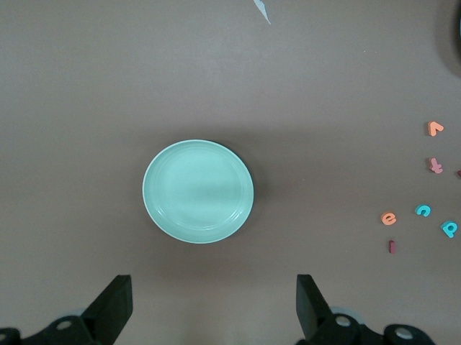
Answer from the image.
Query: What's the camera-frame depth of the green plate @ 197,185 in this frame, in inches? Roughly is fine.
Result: 20 in
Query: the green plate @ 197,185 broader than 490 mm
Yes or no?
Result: No
